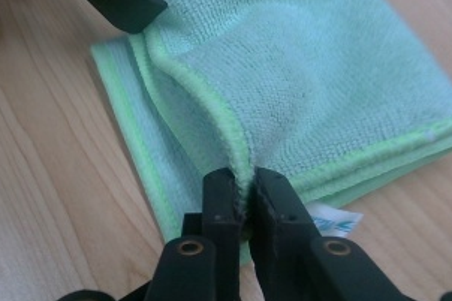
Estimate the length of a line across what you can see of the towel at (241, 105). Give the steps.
True size ≈ 13.5 cm
Opposite edges: (130, 150), (415, 36)
Apparent size = sqrt((415 - 130)^2 + (150 - 36)^2) = 307 px
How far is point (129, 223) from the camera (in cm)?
12.8
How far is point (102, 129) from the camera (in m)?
0.146
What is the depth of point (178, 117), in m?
0.116
